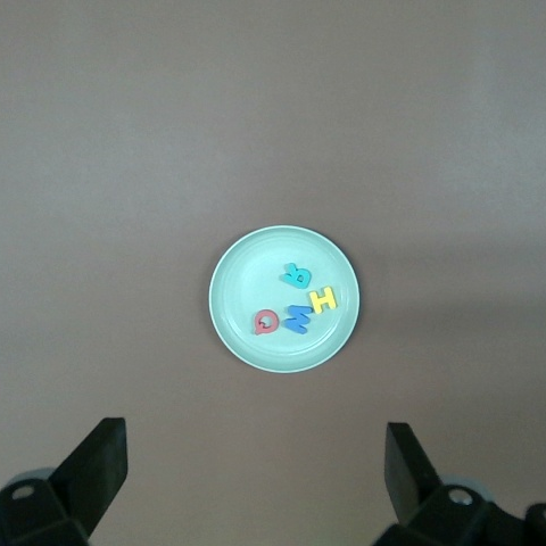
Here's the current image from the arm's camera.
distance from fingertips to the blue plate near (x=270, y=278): 443 millimeters
